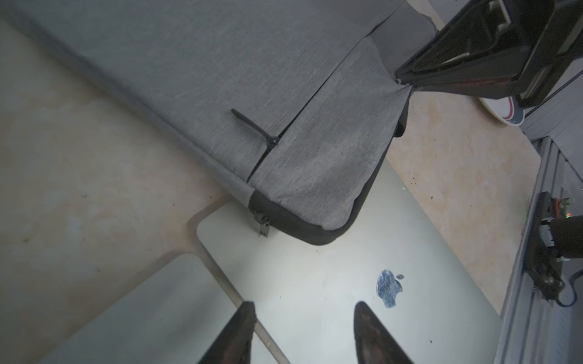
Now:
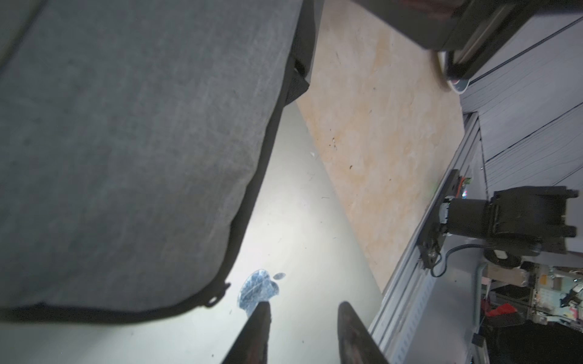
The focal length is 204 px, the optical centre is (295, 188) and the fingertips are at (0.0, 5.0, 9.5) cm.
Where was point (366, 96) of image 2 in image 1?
[429, 145]
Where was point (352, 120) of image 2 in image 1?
[424, 164]
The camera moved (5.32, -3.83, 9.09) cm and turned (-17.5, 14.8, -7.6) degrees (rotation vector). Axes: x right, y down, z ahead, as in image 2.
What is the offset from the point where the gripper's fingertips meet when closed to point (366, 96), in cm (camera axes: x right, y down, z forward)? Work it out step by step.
Same point in image 1: (429, 145)
Lens distortion: small
With the camera's turn undone = (429, 145) rotated by (17.5, -14.8, 7.6) degrees = (380, 99)
Parallax in x = 380 − 366 = 14 px
Pixels from centre = 380 − 295 = 85 px
Depth = (focal length × move right − pixels from centre × move ahead) / parallax = (204 × 5.32 − 85 × 9.09) / 14 = (1085.28 − 772.65) / 14 = 312.63 / 14 = 22.3 cm
Right of the camera ≈ 7.7 cm
Down from the camera ≈ -9.5 cm
Offset = (right, down, depth) − fingertips = (7.7, -9.5, 22.3) − (0.0, 5.0, 9.5) = (7.7, -14.5, 12.8) cm
Would closing now pinch that exact spot? no
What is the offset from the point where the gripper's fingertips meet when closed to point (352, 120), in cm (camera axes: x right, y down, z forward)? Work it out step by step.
Same point in image 1: (424, 164)
Lens distortion: small
With the camera's turn undone = (424, 164) rotated by (17.5, -14.8, 7.6) degrees = (371, 117)
Parallax in x = 371 − 352 = 19 px
Pixels from centre = 371 − 295 = 76 px
Depth = (focal length × move right − pixels from centre × move ahead) / parallax = (204 × 5.32 − 76 × 9.09) / 19 = (1085.28 − 690.84) / 19 = 394.44 / 19 = 20.8 cm
Right of the camera ≈ 5.7 cm
Down from the camera ≈ -6.4 cm
Offset = (right, down, depth) − fingertips = (5.7, -6.4, 20.8) − (0.0, 5.0, 9.5) = (5.7, -11.4, 11.3) cm
Would closing now pinch that exact spot? no
